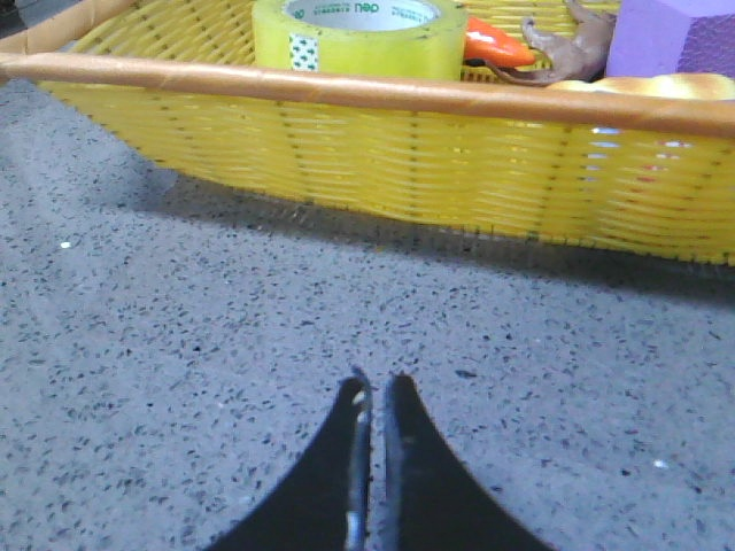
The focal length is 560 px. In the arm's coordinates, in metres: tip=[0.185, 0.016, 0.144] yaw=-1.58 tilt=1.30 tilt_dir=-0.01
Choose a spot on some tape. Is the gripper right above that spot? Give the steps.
Tape: pixel (371, 37)
Going straight down, the gripper lands at: (377, 518)
Error right in the picture ≈ 0.003 m
Error up in the picture ≈ 0.188 m
Picture right, in the arm's axes = (cos(yaw), sin(yaw)) = (cos(-1.58), sin(-1.58)) = (-0.009, -1.000)
Picture up, in the arm's axes = (-sin(yaw), cos(yaw)) = (1.000, -0.009)
Move = error right * picture right + error up * picture up = 0.003 * (-0.009, -1.000) + 0.188 * (1.000, -0.009) = (0.188, -0.005) m
Target = tip + move = (0.185, 0.016) + (0.188, -0.005) = (0.373, 0.011) m
Length of the move = sqrt(0.188^2 + (-0.005)^2) = 0.188 m
Lined up (within 0.02 m)? 0.188 >= 0.02, so no
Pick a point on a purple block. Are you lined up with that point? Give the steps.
Purple block: pixel (664, 37)
Going straight down, the gripper lands at: (377, 518)
Error right in the picture ≈ 0.150 m
Error up in the picture ≈ 0.216 m
Picture right, in the arm's axes = (cos(yaw), sin(yaw)) = (cos(-1.58), sin(-1.58)) = (-0.009, -1.000)
Picture up, in the arm's axes = (-sin(yaw), cos(yaw)) = (1.000, -0.009)
Move = error right * picture right + error up * picture up = 0.150 * (-0.009, -1.000) + 0.216 * (1.000, -0.009) = (0.215, -0.152) m
Target = tip + move = (0.185, 0.016) + (0.215, -0.152) = (0.400, -0.136) m
Length of the move = sqrt(0.215^2 + (-0.152)^2) = 0.263 m
Lined up (within 0.02 m)? 0.263 >= 0.02, so no
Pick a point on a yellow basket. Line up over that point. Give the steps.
Yellow basket: pixel (624, 172)
Going straight down, the gripper lands at: (377, 518)
Error right in the picture ≈ 0.079 m
Error up in the picture ≈ 0.080 m
Picture right, in the arm's axes = (cos(yaw), sin(yaw)) = (cos(-1.58), sin(-1.58)) = (-0.009, -1.000)
Picture up, in the arm's axes = (-sin(yaw), cos(yaw)) = (1.000, -0.009)
Move = error right * picture right + error up * picture up = 0.079 * (-0.009, -1.000) + 0.080 * (1.000, -0.009) = (0.079, -0.080) m
Target = tip + move = (0.185, 0.016) + (0.079, -0.080) = (0.264, -0.064) m
Length of the move = sqrt(0.079^2 + (-0.080)^2) = 0.112 m
Lined up already (within 0.02 m)? 0.112 >= 0.02, so no
